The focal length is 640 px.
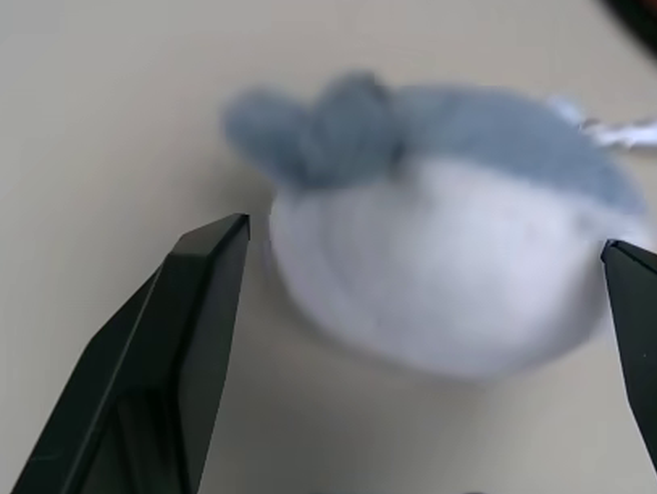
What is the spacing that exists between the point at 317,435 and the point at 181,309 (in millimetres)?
108

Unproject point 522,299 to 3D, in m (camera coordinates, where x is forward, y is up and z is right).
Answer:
(0.124, -0.010, 0.038)

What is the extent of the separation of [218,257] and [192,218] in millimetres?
102

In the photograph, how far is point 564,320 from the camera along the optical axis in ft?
0.415

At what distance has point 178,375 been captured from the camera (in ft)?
0.273

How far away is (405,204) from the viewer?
12.8cm

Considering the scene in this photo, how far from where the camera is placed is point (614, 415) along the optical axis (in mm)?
182

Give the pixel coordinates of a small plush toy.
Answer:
[447, 223]

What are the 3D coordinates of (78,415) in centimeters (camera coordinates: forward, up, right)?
(7.7, -1.9, -2.9)

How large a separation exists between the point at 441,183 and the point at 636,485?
0.115 meters

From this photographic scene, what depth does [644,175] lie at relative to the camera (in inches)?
8.08

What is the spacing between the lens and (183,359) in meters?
0.085

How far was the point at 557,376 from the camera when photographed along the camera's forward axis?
186mm

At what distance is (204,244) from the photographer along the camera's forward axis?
0.358 feet

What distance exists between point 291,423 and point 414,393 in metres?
0.037
